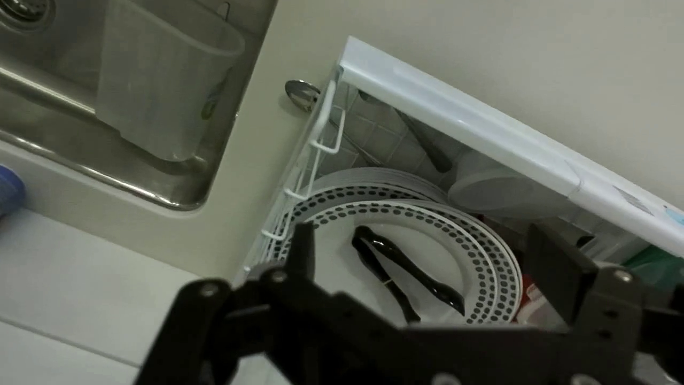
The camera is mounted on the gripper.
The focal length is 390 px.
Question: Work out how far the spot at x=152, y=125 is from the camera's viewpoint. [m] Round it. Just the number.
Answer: 0.53

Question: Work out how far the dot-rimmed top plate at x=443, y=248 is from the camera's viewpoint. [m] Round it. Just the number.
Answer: 0.44

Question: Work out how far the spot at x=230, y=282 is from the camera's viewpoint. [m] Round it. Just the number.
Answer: 0.58

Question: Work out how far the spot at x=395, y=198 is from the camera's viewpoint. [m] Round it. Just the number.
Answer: 0.43

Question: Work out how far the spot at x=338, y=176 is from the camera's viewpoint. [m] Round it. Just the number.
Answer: 0.44

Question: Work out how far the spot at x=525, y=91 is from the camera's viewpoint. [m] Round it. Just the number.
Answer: 0.41

